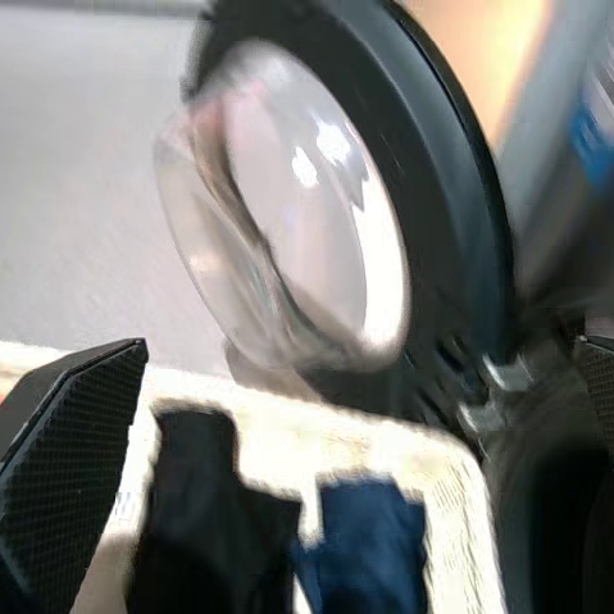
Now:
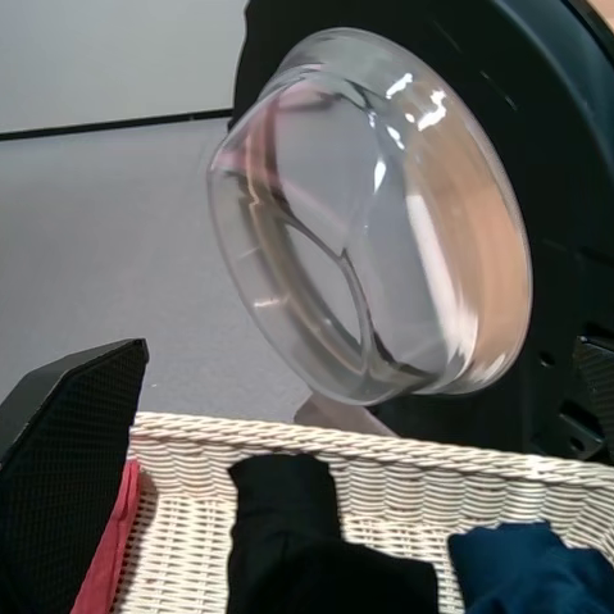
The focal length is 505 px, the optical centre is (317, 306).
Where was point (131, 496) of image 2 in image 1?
hidden
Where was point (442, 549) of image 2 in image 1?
[317, 479]
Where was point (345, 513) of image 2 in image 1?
[245, 448]
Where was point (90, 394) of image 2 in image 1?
on the gripper
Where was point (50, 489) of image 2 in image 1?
on the gripper
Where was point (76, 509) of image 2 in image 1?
on the gripper
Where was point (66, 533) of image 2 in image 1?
on the gripper
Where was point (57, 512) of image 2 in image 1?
on the gripper
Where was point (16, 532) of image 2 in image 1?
on the gripper
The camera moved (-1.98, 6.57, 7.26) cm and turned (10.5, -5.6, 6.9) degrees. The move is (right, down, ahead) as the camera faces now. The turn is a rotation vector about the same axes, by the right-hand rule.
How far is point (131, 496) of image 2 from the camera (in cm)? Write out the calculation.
In image 1: hidden, so can't triangulate
Depth ≈ 32.6 cm
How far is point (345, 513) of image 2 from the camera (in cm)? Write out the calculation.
In image 1: (245, 448)
Lens distortion: small
Without the rotation = (245, 448) rotated by (-10.5, 5.6, -6.9) degrees = (316, 558)
Shift in y = 558 - 513 = 45 px
Pixels from centre = 558 - 306 = 252 px
Depth = (focal length × move down - pixels from centre × move ahead) / shift = (505 × 6.57 - 252 × 7.26) / 45 = (3317.85 - 1829.52) / 45 = 1488.33 / 45 = 33.1 cm
